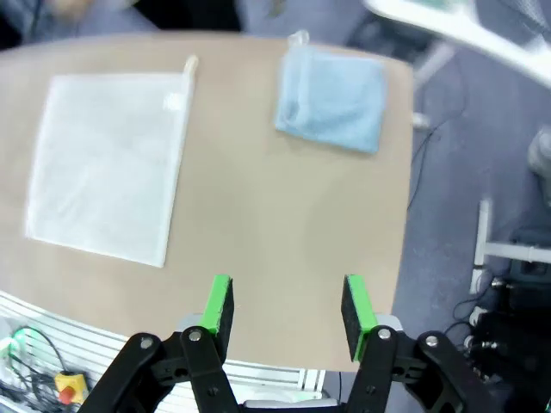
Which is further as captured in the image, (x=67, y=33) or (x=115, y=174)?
(x=67, y=33)

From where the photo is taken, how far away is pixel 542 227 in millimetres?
1453

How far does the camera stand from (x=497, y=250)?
126.2 centimetres

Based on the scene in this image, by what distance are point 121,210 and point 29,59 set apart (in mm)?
494

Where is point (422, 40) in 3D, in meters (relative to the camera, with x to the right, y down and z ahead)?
(0.594, -0.706, 1.039)

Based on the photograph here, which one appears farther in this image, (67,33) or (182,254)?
(67,33)

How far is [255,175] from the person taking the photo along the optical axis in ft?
1.723

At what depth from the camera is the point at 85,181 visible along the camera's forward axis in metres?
0.515

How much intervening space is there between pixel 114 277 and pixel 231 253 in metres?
0.228

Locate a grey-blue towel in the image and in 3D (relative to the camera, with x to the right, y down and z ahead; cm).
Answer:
(331,100), at (9.5, -19.5, 51.1)

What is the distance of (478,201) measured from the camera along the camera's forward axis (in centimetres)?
144.2

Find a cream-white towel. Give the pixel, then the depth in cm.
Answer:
(107, 164), 51.8 cm

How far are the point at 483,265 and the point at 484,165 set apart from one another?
0.547m

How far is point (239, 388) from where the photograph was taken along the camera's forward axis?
0.638 meters

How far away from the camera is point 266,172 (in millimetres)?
526

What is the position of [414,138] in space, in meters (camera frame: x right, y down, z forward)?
(0.695, -0.373, 1.441)

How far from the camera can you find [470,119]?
145.2 cm

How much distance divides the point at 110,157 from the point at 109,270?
0.211 metres

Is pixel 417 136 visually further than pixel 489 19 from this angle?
Yes
